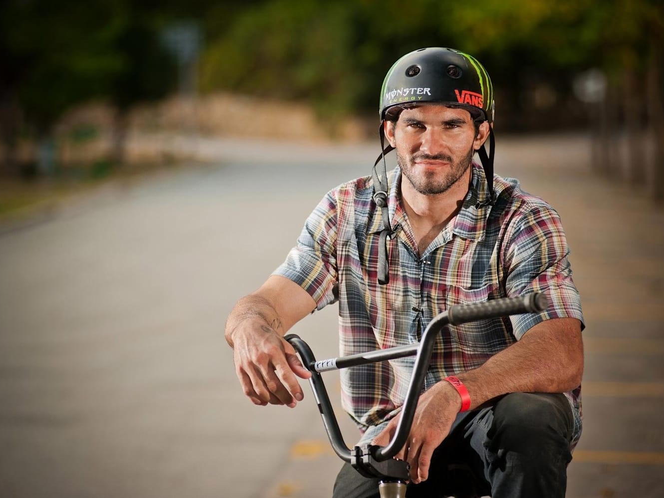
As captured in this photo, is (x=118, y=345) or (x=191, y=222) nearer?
(x=118, y=345)

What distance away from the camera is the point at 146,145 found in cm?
4955

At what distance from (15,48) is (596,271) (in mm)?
19756

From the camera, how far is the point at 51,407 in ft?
22.0

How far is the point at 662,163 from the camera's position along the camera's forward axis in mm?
19156

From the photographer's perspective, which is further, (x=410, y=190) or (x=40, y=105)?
(x=40, y=105)

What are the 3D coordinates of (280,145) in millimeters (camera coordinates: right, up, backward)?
(-2571, 5130, -52382)

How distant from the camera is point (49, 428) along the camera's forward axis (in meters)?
6.26

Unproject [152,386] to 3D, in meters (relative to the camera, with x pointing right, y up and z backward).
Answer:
(-1.22, -0.93, -7.16)

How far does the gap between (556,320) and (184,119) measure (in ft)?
209

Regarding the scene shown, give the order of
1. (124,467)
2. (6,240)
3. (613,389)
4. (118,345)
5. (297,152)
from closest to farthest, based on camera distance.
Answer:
(124,467) < (613,389) < (118,345) < (6,240) < (297,152)

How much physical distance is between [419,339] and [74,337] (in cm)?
622

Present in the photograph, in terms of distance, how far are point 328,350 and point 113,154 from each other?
102 feet

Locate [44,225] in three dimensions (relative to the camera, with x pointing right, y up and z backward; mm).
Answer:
(-4873, 401, -17903)

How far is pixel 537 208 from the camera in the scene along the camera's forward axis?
297 centimetres

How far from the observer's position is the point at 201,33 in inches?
3020

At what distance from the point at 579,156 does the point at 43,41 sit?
60.2 feet

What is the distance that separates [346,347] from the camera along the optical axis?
124 inches

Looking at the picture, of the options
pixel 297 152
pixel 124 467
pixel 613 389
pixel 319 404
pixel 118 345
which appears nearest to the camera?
pixel 319 404

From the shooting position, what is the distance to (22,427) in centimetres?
627

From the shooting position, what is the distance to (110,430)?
6203mm

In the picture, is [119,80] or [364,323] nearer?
[364,323]

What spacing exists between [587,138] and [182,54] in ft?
61.4
